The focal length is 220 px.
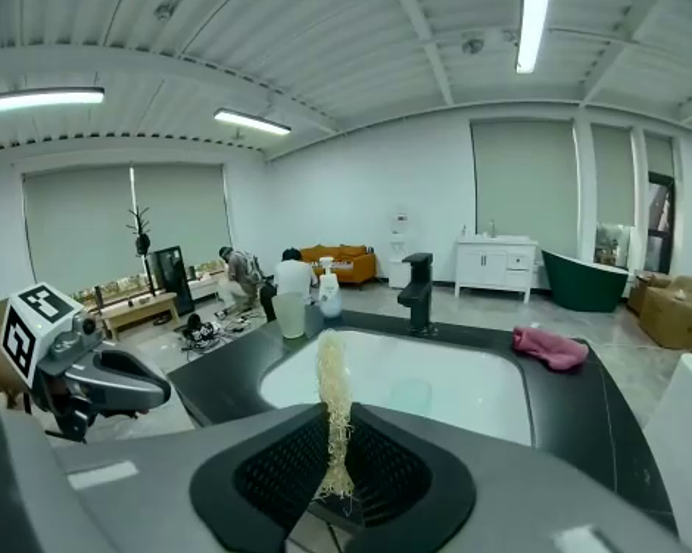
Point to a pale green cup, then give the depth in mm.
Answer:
(295, 314), 517 mm

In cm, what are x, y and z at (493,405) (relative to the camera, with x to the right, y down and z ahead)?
(22.6, 19.1, 26.8)

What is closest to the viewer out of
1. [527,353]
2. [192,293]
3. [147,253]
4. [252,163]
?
[527,353]

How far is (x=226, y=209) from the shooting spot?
4215mm

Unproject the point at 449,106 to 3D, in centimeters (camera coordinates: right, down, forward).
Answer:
(145.9, -242.9, 260.4)

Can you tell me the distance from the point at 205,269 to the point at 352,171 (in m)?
3.312

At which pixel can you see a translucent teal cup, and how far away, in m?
(407, 397), 0.315 m

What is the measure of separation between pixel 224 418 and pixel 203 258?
4440 mm

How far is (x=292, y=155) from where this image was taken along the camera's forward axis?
4.334 m

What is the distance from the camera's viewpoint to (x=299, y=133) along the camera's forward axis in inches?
153.47

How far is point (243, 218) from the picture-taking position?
4.402 metres

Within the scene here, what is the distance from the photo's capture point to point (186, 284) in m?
3.044

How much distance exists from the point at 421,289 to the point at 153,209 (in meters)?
4.419

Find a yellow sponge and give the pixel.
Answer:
[336, 400]

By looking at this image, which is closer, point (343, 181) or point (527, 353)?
point (527, 353)

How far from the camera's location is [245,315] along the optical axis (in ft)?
9.170

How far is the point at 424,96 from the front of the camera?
270.5 cm

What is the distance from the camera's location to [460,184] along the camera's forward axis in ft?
9.920

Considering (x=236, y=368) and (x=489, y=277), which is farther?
(x=489, y=277)

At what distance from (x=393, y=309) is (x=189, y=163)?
14.514 feet
